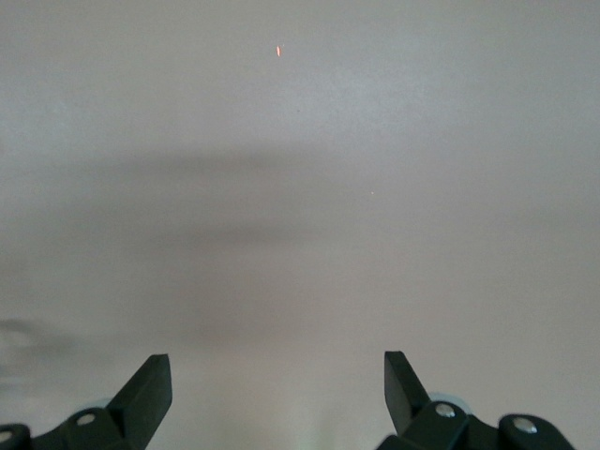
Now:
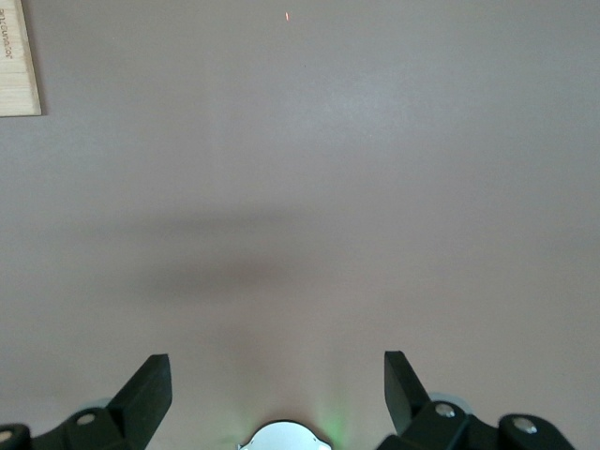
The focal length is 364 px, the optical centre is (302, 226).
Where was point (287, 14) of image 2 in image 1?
[276, 49]
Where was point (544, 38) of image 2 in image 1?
[579, 89]
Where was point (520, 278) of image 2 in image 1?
[529, 350]
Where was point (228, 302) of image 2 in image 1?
[204, 367]
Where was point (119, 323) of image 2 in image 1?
[82, 387]
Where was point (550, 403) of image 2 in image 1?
out of view
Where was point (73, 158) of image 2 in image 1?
[22, 209]
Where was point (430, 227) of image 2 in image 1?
[433, 295]
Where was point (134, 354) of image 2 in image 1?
hidden
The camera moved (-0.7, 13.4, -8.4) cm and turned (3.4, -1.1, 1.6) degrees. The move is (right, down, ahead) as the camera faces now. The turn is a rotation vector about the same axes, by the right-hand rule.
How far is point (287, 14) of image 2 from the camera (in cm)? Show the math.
Same point in image 1: (276, 49)
Lens distortion: small
With the camera's turn undone = (276, 49) rotated by (-3.4, 1.1, -1.6) degrees = (279, 76)
Disparity in y = 76 − 14 = 62 px
Pixels from centre = 76 − 226 = -150 px
Depth = (focal length × move down − pixels from centre × move ahead) / disparity = (364 × 13.4 − (-150) × (-8.4)) / 62 = (4877.6 − 1260) / 62 = 3617.6 / 62 = 58.3 cm
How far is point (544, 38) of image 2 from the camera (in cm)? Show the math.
Same point in image 1: (579, 89)
Lens distortion: small
With the camera's turn undone = (579, 89) rotated by (-3.4, 1.1, -1.6) degrees = (581, 104)
Disparity in y = 104 − 38 = 66 px
Pixels from centre = 104 − 226 = -122 px
Depth = (focal length × move down − pixels from centre × move ahead) / disparity = (364 × 13.4 − (-122) × (-8.4)) / 66 = (4877.6 − 1024.8) / 66 = 3852.8 / 66 = 58.4 cm
